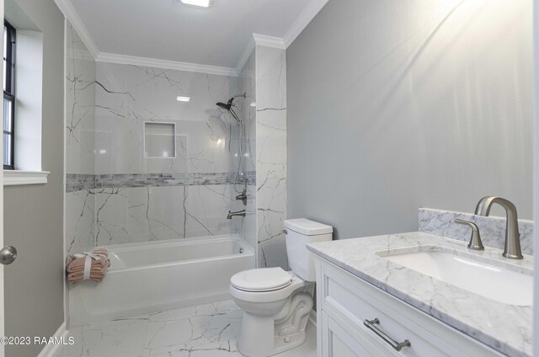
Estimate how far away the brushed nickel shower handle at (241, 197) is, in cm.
287.9
